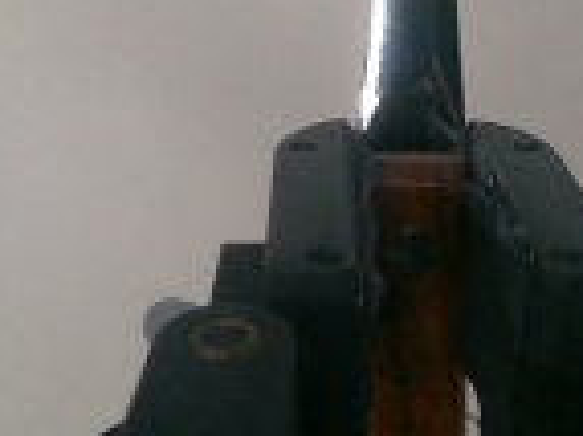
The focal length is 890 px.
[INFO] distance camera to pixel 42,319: 23cm
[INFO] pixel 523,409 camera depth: 8cm
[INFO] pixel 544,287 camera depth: 7cm
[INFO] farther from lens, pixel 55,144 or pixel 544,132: pixel 55,144
